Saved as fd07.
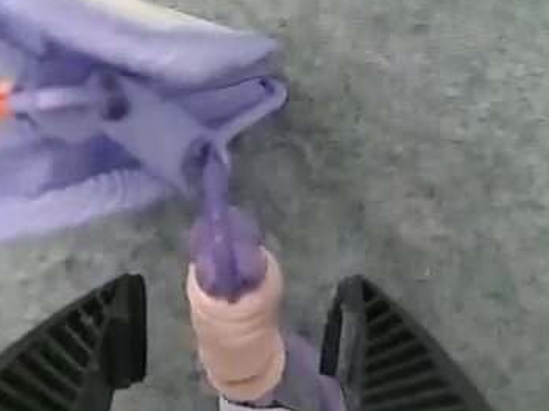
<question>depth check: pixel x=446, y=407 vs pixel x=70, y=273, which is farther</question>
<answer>pixel x=70, y=273</answer>
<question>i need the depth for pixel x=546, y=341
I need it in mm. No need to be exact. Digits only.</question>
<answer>221</answer>
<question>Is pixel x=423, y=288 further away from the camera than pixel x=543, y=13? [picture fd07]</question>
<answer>No.</answer>
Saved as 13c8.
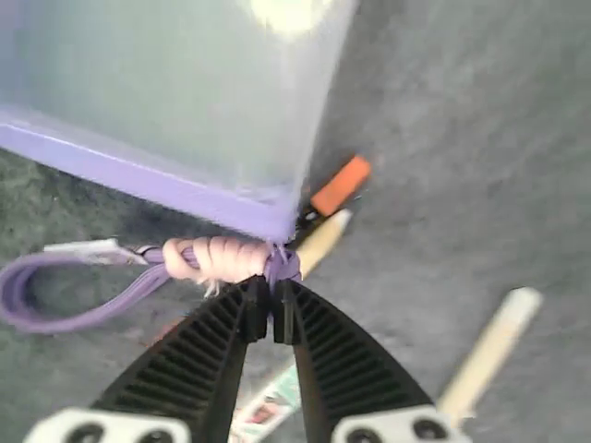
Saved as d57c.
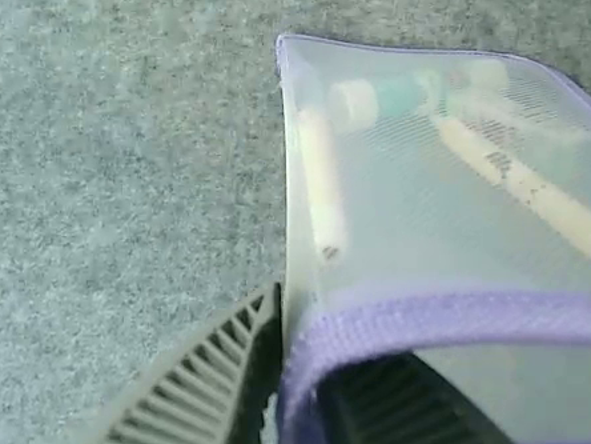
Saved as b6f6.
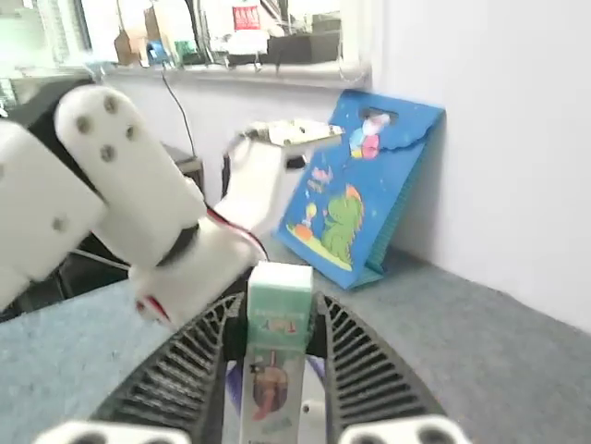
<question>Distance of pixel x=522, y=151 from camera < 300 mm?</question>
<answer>No.</answer>
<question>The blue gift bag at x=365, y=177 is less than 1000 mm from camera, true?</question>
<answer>Yes.</answer>
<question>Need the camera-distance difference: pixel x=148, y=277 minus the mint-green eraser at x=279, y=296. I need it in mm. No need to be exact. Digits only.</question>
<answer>53</answer>
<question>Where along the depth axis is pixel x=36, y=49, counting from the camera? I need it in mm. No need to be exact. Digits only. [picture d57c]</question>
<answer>299</answer>
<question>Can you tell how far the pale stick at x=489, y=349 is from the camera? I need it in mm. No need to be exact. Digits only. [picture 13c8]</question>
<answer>198</answer>
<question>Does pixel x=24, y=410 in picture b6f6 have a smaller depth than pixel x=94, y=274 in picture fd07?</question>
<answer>No.</answer>
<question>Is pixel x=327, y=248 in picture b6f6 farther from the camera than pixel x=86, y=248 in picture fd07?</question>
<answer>Yes.</answer>
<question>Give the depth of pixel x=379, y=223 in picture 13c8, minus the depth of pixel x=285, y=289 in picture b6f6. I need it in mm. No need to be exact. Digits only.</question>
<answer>69</answer>
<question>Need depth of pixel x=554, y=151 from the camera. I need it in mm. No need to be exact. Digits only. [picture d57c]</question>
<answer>253</answer>
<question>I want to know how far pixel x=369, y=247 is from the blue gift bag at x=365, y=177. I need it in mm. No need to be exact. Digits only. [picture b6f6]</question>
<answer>104</answer>
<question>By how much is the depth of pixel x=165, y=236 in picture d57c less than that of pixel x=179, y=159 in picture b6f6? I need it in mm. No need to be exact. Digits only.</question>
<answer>945</answer>
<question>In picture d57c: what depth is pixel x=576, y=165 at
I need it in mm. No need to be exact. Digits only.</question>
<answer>252</answer>
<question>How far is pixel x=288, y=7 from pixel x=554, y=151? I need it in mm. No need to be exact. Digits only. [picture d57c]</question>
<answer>141</answer>
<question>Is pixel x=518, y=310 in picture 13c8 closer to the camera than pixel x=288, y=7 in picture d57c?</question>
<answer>Yes.</answer>
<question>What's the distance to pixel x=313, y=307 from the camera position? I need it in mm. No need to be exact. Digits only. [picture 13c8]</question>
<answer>120</answer>
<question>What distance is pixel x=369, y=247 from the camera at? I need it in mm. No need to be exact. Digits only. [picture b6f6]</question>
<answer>558</answer>
